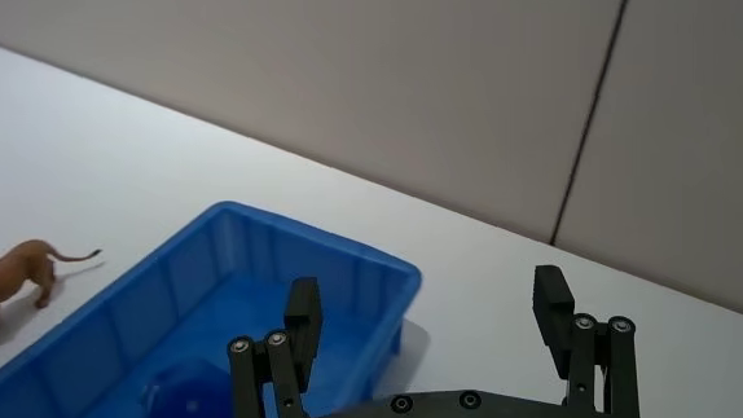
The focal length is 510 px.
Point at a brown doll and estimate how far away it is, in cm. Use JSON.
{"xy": [25, 269], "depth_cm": 37.0}
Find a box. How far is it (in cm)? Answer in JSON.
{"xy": [324, 262], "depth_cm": 38.4}
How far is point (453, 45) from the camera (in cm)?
46.9
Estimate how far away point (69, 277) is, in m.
0.419
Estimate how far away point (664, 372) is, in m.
0.394
